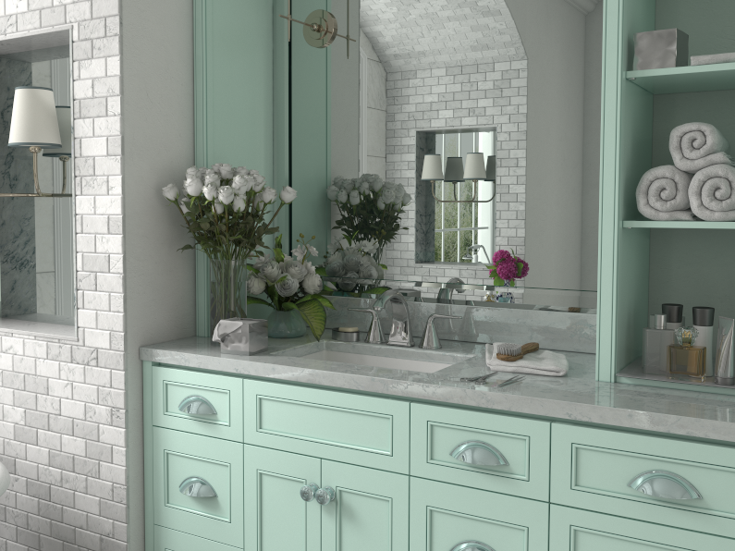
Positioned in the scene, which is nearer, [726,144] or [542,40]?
[726,144]

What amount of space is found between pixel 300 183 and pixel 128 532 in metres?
1.47

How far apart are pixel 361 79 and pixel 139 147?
35.5 inches

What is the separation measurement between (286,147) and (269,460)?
133cm

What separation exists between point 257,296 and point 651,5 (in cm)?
179

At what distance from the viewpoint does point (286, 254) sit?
3.09 metres

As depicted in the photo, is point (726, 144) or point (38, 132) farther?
point (38, 132)

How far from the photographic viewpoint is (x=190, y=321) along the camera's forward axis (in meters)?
3.07

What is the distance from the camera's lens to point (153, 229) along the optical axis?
2.88m

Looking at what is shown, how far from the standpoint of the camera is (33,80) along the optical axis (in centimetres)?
319

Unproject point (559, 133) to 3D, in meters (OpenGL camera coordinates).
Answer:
(0.65, 0.48, -2.79)

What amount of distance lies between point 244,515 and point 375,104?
5.15 ft

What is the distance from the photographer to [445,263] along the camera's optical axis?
3.04 m

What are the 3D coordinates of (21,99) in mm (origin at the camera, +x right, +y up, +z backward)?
(-1210, 616, -2812)

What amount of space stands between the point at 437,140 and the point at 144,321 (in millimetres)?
1241

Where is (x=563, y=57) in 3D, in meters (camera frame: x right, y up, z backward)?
(0.66, 0.73, -2.76)

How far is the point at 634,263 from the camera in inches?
98.2

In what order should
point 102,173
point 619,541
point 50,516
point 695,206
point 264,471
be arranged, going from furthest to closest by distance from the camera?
point 50,516, point 102,173, point 264,471, point 695,206, point 619,541

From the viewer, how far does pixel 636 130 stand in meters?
2.45

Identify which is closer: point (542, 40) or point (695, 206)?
point (695, 206)

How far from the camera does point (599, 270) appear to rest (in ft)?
7.62

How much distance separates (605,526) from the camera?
208cm

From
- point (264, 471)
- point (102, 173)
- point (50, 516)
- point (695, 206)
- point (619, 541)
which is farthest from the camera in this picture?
point (50, 516)
